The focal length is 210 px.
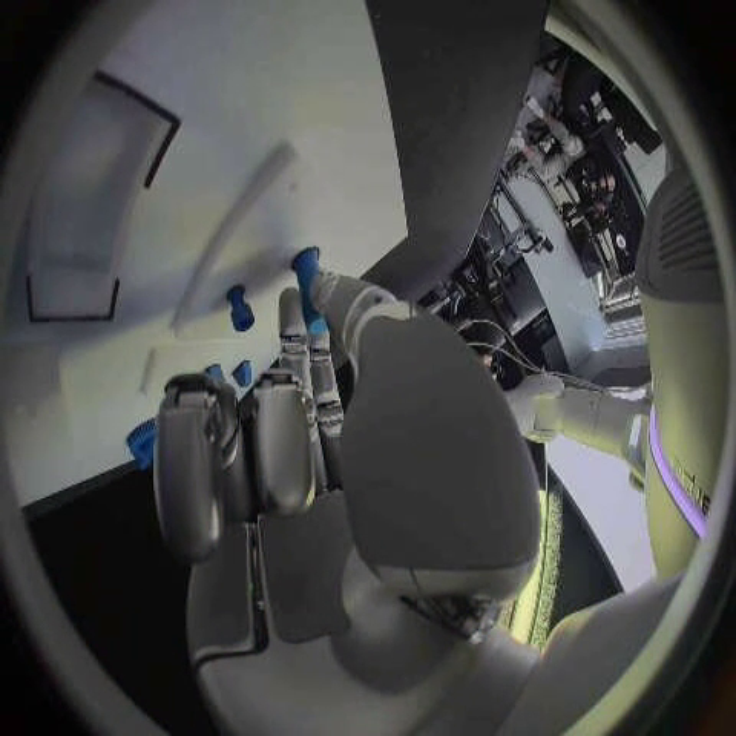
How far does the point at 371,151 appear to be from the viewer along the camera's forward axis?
0.303ft

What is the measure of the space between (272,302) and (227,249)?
0.065 metres

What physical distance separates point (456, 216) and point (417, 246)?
0.225 feet

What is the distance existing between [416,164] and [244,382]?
217 millimetres

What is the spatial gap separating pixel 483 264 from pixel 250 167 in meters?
0.612

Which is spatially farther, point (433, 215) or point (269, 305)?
point (433, 215)

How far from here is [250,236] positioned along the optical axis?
0.291 feet

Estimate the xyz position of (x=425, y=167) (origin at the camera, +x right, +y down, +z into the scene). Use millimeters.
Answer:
(49, -126, 128)

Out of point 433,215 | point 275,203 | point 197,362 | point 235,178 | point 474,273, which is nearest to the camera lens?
point 235,178

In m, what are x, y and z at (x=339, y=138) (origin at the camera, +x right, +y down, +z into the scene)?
(-0.011, -0.089, 0.076)

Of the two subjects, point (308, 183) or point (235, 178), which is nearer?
point (235, 178)

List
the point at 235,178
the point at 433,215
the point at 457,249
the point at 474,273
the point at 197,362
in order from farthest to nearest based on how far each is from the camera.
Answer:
the point at 474,273 > the point at 457,249 > the point at 433,215 > the point at 197,362 > the point at 235,178

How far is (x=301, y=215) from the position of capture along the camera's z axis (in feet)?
0.334

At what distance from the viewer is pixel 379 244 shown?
189mm

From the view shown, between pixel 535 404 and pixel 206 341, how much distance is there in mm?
531

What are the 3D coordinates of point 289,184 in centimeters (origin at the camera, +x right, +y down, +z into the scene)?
(-3.6, -7.1, 8.1)

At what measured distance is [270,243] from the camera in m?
0.101

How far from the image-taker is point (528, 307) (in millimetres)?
1154

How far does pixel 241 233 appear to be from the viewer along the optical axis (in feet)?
0.275

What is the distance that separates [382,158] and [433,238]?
19.2 centimetres

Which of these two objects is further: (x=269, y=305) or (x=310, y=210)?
(x=269, y=305)

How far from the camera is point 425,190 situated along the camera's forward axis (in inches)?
6.11

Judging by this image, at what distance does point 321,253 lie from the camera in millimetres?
143
